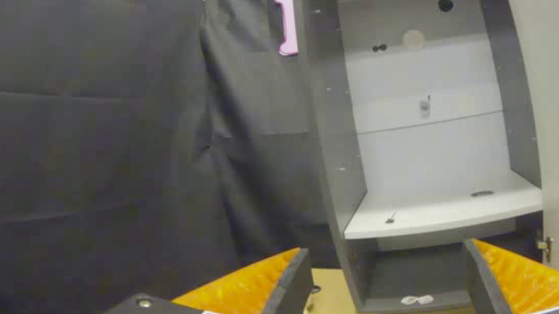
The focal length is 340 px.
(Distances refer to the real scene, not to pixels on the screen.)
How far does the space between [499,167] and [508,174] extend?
0.071 m

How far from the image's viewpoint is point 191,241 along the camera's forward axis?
121.7cm

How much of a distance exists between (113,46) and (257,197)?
89.3 centimetres

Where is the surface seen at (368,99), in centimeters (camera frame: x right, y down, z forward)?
(23.0, -17.0, 81.7)

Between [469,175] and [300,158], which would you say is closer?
[469,175]

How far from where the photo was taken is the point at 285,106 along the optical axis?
1.327 m

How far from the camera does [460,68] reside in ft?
2.326

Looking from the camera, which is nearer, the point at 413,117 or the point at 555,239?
the point at 555,239

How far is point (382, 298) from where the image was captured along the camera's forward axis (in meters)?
0.613

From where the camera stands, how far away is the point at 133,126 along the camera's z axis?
114.0 centimetres

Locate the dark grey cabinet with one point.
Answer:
(335, 133)

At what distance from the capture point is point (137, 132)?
3.775 ft

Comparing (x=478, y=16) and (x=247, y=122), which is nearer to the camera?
(x=478, y=16)

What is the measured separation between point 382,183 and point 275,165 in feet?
1.887

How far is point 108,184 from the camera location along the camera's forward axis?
102.0cm

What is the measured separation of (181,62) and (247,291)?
1.386m

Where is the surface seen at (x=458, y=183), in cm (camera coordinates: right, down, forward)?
(43.2, 9.4, 73.0)

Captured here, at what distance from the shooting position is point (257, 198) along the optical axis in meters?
1.413
